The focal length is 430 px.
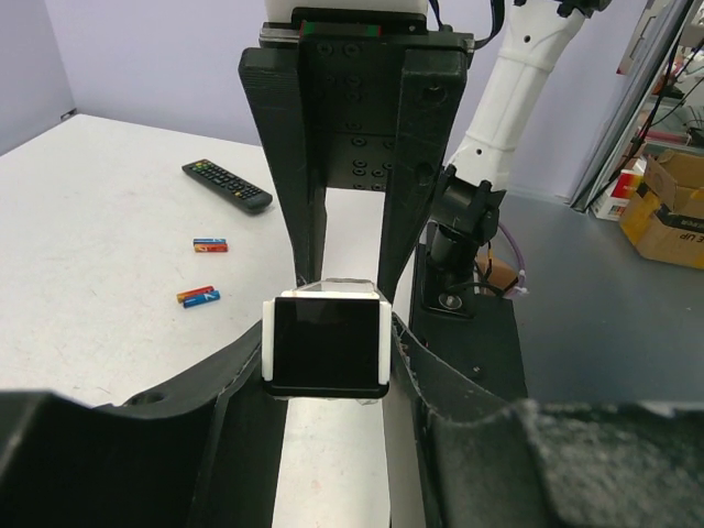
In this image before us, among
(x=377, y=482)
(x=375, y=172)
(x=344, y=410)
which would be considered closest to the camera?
(x=375, y=172)

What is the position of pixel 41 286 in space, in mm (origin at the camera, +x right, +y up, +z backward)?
(-364, -21, -505)

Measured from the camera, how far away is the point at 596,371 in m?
0.506

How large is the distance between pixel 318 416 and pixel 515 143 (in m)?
0.362

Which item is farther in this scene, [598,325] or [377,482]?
[598,325]

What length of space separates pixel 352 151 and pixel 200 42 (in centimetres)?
71.3

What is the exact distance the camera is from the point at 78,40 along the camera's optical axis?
31.58 inches

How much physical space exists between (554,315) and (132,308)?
0.528 metres

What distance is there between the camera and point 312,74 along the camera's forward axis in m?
0.165

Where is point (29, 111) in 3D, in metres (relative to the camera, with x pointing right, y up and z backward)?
(-0.589, 0.289, -0.785)

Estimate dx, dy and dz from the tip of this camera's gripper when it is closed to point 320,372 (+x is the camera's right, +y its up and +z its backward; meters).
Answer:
(-0.002, -0.006, 0.053)

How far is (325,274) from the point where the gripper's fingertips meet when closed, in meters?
0.429

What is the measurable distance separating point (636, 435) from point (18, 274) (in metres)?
0.639

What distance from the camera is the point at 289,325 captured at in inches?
3.91

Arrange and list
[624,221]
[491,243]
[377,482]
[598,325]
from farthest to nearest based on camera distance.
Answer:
[624,221], [491,243], [598,325], [377,482]

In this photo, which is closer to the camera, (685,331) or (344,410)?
(344,410)

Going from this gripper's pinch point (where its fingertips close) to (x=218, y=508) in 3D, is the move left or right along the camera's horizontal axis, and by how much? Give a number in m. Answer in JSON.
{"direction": "left", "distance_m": 0.018}

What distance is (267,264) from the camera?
0.581 m

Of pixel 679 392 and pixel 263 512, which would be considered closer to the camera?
pixel 263 512

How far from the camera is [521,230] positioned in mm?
720

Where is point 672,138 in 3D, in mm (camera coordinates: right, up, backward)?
(882, 358, -1166)

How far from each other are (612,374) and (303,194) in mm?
484

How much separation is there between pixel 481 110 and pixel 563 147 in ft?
1.243

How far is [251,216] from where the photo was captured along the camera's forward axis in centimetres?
66.0

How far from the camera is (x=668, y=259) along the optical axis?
688 millimetres

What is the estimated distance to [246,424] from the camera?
0.282 ft

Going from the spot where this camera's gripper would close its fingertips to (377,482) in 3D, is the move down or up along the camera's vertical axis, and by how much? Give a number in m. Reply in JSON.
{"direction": "down", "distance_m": 0.172}
